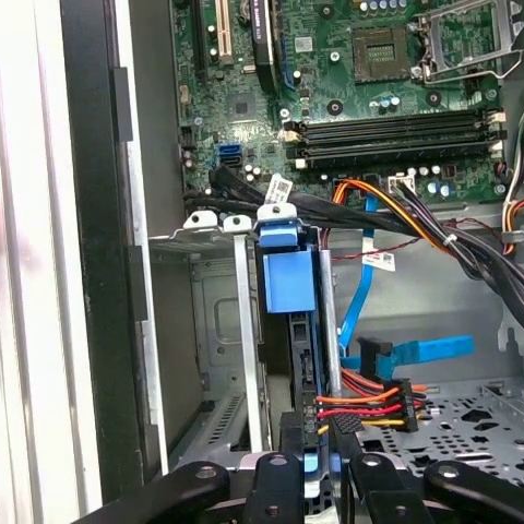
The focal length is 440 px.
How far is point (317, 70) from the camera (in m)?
0.33
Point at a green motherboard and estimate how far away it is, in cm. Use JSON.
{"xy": [346, 54], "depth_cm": 32.9}
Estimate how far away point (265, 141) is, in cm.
33.0
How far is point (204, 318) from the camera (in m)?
0.34
